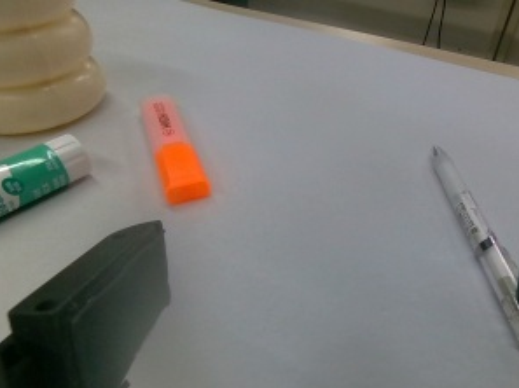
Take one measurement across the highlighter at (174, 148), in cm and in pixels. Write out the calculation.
Real size ≈ 2.2 cm
Edges: (154, 154), (191, 143)
Size in pixels = √((191 - 154)² + (154 - 143)²) = 39 px
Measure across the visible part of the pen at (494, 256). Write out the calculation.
Real size ≈ 1.3 cm
Edges: (481, 263), (506, 250)
Size in pixels = √((506 - 481)² + (263 - 250)²) = 28 px
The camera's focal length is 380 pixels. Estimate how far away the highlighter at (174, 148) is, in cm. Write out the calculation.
Depth = focal length · real size / size in pixels = 380 · 2.2 / 39 = 21.4 cm
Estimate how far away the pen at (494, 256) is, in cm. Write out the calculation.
Depth = focal length · real size / size in pixels = 380 · 1.3 / 28 = 17.6 cm
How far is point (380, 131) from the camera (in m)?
0.275
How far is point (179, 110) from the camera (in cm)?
28.9
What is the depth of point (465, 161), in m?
0.248
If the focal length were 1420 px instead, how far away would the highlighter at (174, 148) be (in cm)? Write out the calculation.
Depth = focal length · real size / size in pixels = 1420 · 2.2 / 39 = 80.1 cm
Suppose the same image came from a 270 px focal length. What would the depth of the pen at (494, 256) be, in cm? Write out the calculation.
Depth = focal length · real size / size in pixels = 270 · 1.3 / 28 = 12.5 cm
